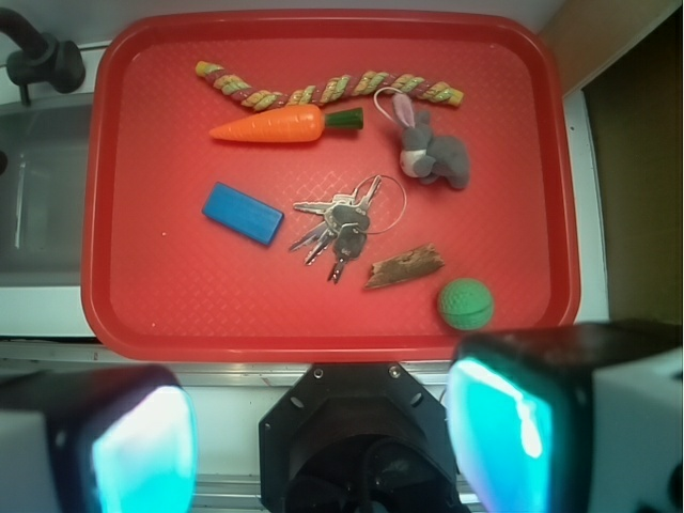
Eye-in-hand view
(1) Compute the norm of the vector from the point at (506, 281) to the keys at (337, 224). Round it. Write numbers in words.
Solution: fifteen centimetres
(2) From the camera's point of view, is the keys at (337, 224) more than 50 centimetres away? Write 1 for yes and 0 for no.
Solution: 0
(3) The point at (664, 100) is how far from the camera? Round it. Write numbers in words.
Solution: twenty-three centimetres
